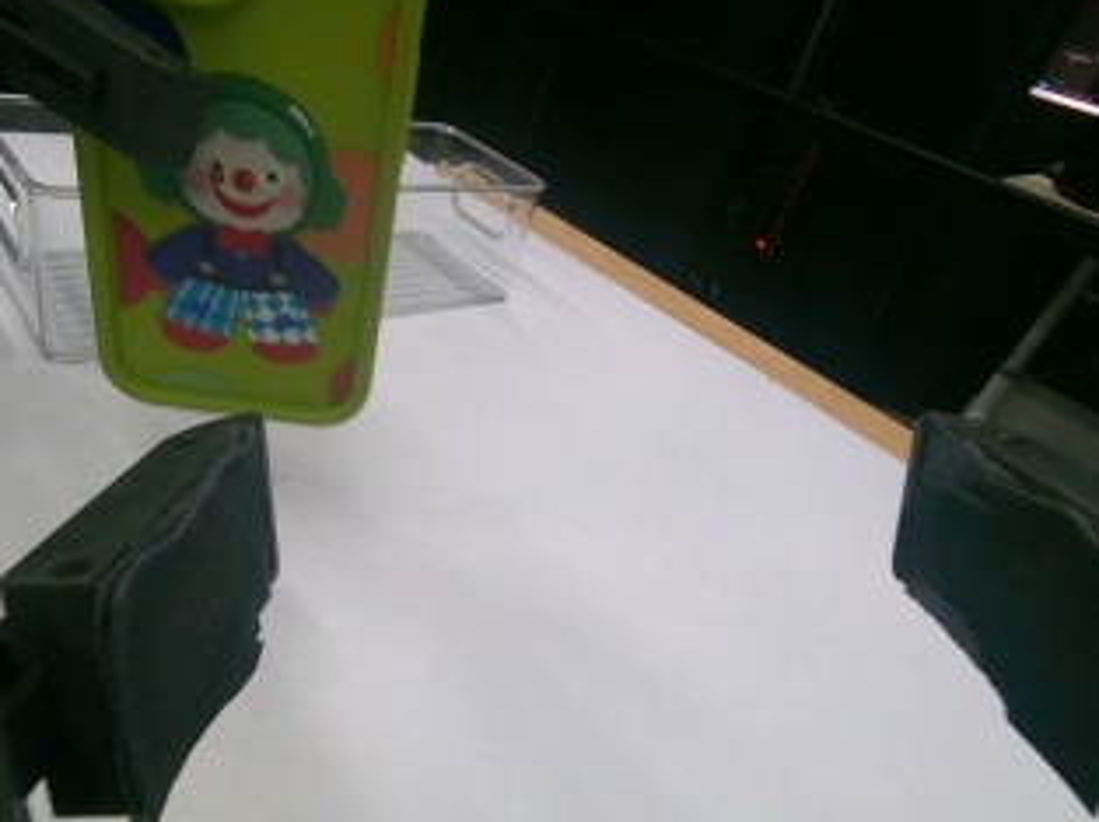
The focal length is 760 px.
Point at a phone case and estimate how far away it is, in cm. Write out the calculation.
Location: (236, 239)
Edges: (82, 170), (394, 206)
Size in pixels = √((394 - 82)² + (206 - 170)²) = 314 px
Real size ≈ 7.4 cm
Distance from the camera = focal length × real size / size in pixels = 760 × 7.4 / 314 = 17.9 cm
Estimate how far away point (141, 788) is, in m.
0.061
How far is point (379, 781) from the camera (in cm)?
19.9
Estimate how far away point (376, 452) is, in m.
0.310
